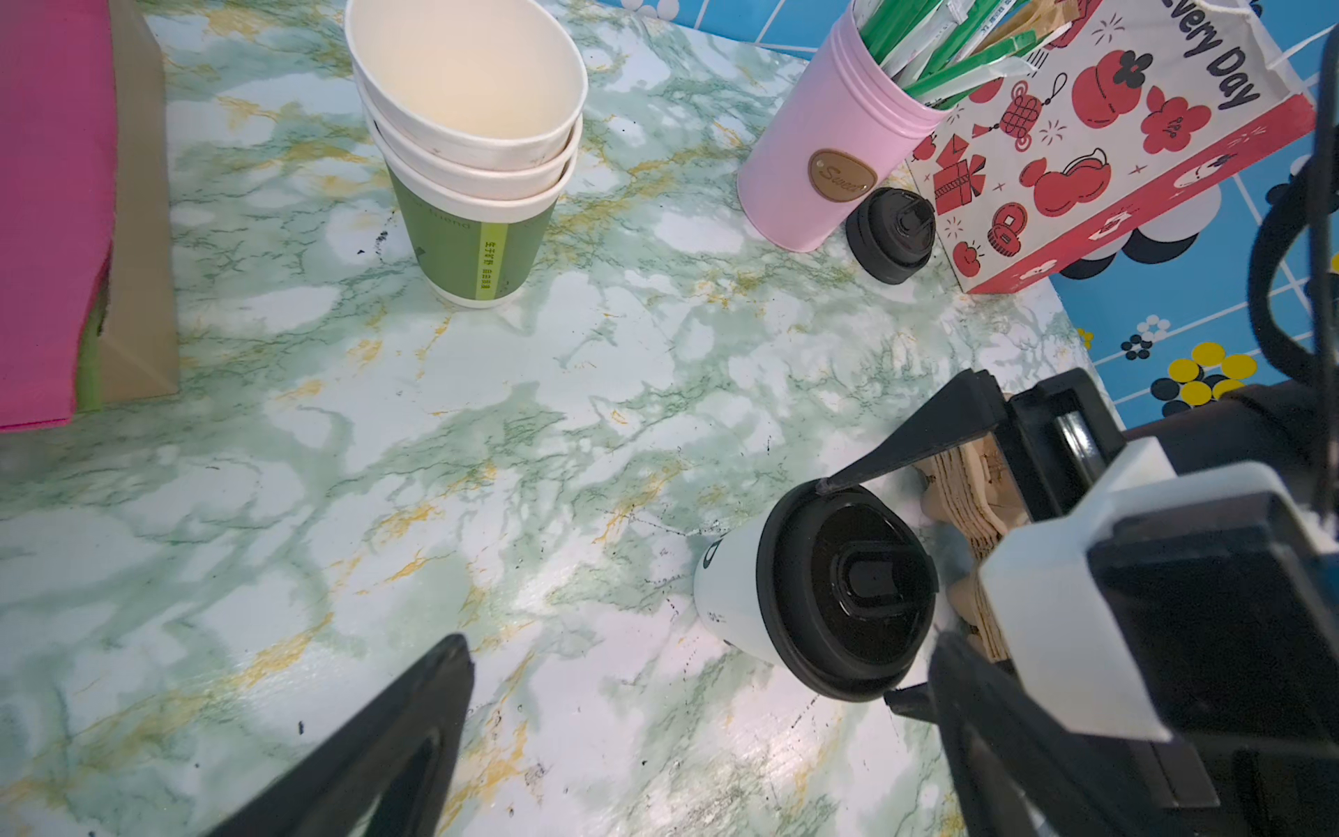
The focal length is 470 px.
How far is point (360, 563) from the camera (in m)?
0.231
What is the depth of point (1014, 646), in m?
0.096
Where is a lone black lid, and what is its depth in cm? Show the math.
Position in the image: (889, 234)
Endpoints: (861, 266), (926, 200)
Span in the image = sqrt((926 - 861)^2 + (266 - 200)^2) = 93 px
Real span: about 9.5 cm
Depth = focal length * real span / span in the image = 470 * 9.5 / 93 = 48.0 cm
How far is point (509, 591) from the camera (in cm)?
25.4
